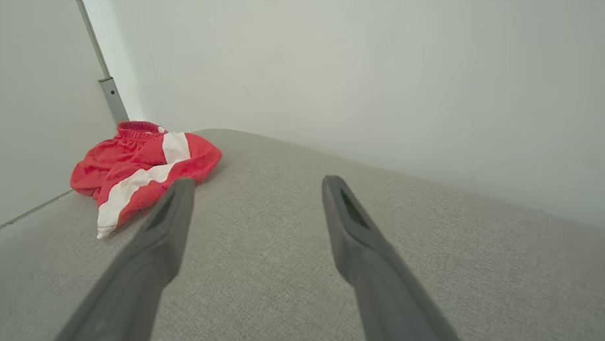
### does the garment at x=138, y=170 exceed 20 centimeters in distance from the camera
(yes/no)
yes

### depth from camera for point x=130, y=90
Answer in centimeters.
105.5 centimeters

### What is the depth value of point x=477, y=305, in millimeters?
230 millimeters

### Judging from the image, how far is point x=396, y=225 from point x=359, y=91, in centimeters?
31.6 centimeters

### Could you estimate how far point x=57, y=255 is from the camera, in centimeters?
31.9 centimeters

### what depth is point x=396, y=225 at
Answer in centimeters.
31.0 centimeters

